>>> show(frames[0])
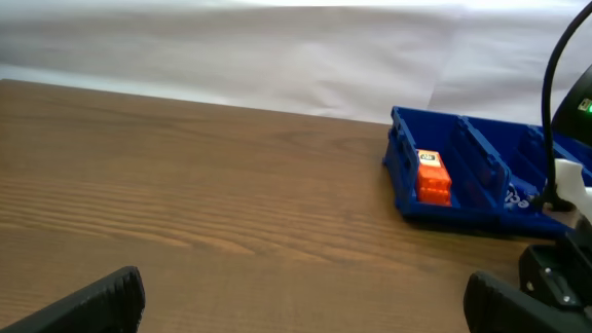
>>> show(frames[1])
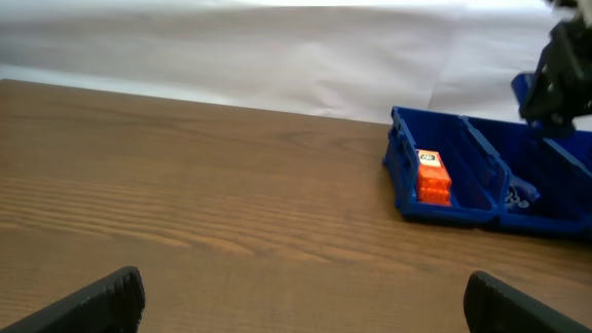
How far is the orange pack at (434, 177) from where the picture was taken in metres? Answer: 0.394
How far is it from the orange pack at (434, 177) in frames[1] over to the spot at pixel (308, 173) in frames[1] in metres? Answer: 0.159
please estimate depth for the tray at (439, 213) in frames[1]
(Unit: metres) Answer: 0.369
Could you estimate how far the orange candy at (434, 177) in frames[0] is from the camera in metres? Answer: 0.394
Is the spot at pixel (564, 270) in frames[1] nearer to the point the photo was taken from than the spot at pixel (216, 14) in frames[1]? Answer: Yes
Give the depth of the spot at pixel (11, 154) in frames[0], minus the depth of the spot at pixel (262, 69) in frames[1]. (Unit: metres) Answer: -0.168
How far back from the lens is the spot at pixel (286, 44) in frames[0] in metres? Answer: 0.560
